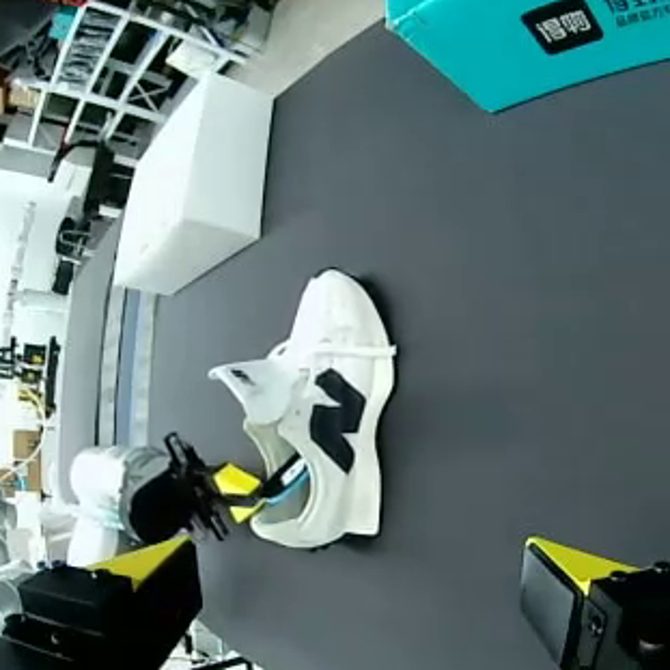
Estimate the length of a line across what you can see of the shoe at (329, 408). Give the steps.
Physical span ≈ 14.9 cm
Endpoints: (247, 431), (390, 391)
Apparent span = √((390 - 247)² + (431 - 391)²) = 148 px
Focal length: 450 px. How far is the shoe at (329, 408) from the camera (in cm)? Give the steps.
Depth = focal length × physical span / apparent span = 450 × 14.9 / 148 = 45.3 cm
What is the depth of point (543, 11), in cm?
24.5
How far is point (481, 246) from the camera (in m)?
0.399
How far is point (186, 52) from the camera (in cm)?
255.4
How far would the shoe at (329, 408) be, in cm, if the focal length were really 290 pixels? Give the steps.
Depth = focal length × physical span / apparent span = 290 × 14.9 / 148 = 29.2 cm
